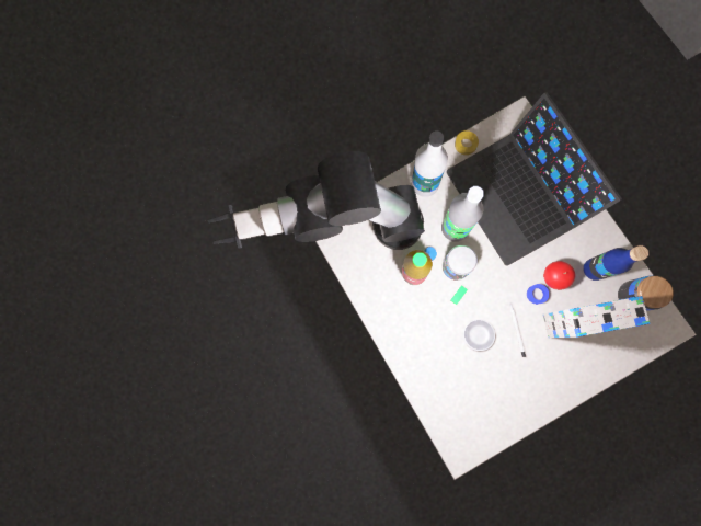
At what distance from the camera does the laptop at pixel (x=535, y=183) appear?
Answer:
1.30 meters.
closest to cam between the box at pixel (x=597, y=318) and the point at (x=538, y=135)?
Answer:
The box at pixel (x=597, y=318).
Work out how far the point at (x=471, y=141) is from the camera's viewpoint.
Answer:
1.34 meters.
